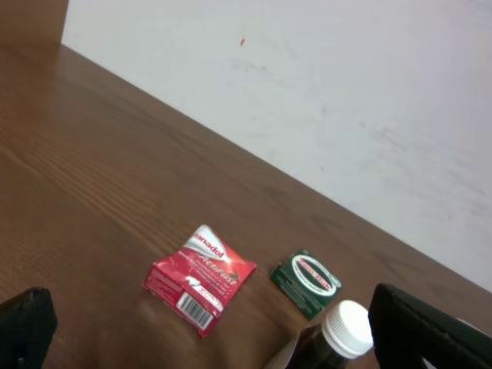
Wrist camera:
Q: Which side should I shove the white cap near column 346, row 326 from, right or left, so it slides out of the frame across the closer side edge?
A: left
Q: If an object at the centre and the bottle near column 328, row 343 were listed from left to right, would the bottle near column 328, row 343 be listed after or before the centre object?
A: after
Q: If the arm jogs its gripper a bit to the left in the camera image, does that move it toward or away from the white cap near column 346, row 326?
A: away from
